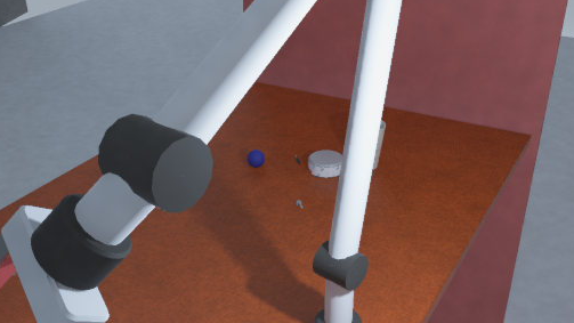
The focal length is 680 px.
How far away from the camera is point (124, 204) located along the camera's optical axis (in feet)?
1.613

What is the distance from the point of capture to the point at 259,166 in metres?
1.606

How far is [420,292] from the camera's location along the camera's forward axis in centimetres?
119.0

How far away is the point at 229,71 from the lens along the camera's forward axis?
543 millimetres

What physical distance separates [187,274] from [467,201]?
63.2 centimetres

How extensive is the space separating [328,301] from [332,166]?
21.82 inches

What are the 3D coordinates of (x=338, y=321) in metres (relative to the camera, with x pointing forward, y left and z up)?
(1.048, -0.080, -0.250)

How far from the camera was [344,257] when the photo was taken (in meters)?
0.997

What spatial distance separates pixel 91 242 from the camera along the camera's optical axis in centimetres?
49.6

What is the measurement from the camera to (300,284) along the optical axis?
1212 millimetres

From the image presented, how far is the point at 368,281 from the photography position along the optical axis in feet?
4.003

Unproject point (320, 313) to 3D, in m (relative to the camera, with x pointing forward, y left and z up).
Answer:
(1.088, -0.054, -0.247)

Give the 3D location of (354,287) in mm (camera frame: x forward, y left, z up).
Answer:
(1014, -102, -190)

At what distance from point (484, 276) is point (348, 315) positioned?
1.193 meters

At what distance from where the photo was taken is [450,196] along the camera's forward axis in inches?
58.67
